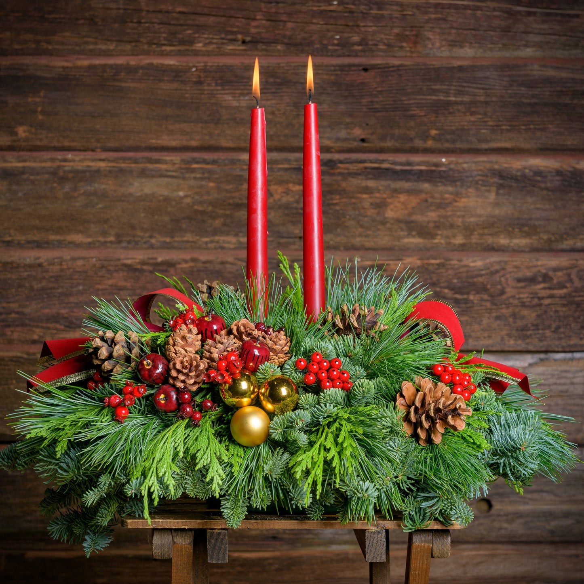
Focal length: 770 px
Would you say the red velvet ribbon bow @ <77, 353> lies more than 1700 mm from where the camera is? (yes/no)
No
Would you say the red taper candle @ <311, 208> lies more than 400 mm from where the camera is? (yes/no)
Yes
Would you say the red berry cluster @ <325, 372> lies more than 400 mm from where the camera is? (yes/no)
Yes
